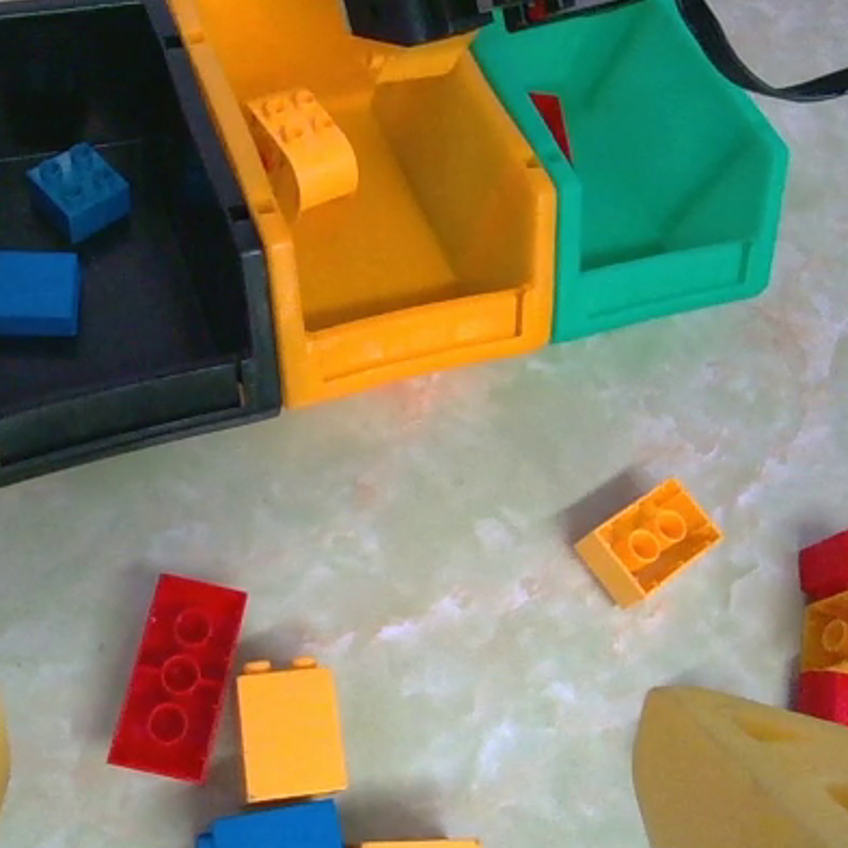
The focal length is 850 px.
Guess the length of the orange-yellow brick located at x=663, y=534. ~5.3 centimetres
For my lab report, what is the width of the small blue brick located at x=78, y=188? ~3.7 centimetres
Give the 3D distance separating the yellow brick located at x=290, y=710 and the small blue brick located at x=78, y=188. ~23.3 centimetres
For my lab report, what is the width of the orange-yellow brick located at x=663, y=534? ~3.1 centimetres
